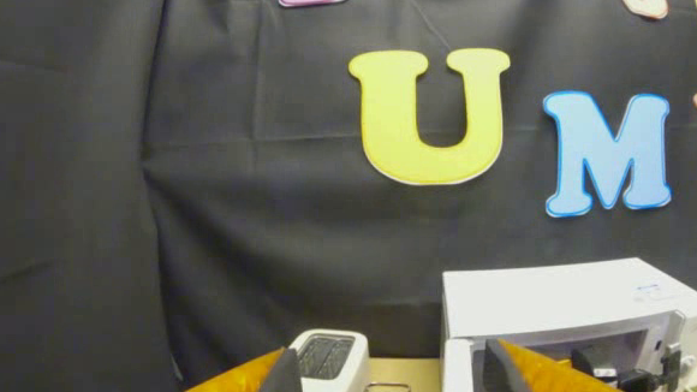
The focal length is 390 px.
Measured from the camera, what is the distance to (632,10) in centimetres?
68.3

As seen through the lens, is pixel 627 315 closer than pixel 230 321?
Yes

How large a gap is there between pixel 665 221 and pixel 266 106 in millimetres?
1036

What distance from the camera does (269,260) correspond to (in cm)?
83.4

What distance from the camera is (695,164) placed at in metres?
0.70

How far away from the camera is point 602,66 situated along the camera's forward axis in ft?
2.38

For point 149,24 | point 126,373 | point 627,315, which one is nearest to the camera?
point 627,315

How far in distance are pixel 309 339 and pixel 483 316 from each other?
1.015ft

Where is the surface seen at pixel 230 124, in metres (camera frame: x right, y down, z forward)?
(-0.269, -0.179, 0.824)

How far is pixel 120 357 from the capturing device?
2.200ft

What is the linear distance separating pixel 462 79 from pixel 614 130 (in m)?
0.41

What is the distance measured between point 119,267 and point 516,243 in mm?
863

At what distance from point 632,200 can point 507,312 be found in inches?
21.17

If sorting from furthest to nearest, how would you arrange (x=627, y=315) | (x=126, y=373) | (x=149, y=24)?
(x=149, y=24) > (x=126, y=373) > (x=627, y=315)

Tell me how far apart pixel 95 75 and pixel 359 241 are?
0.70m

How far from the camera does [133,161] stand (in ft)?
2.50

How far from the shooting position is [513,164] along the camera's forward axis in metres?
0.77

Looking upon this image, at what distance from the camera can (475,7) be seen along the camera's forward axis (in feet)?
2.49

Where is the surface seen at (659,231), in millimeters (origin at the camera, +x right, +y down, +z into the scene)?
(780, 115, 735)

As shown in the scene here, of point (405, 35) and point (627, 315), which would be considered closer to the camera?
point (627, 315)

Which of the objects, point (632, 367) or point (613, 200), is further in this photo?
point (613, 200)

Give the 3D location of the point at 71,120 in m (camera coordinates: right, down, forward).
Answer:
(-0.546, -0.155, 0.594)

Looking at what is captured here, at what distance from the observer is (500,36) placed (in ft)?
2.50
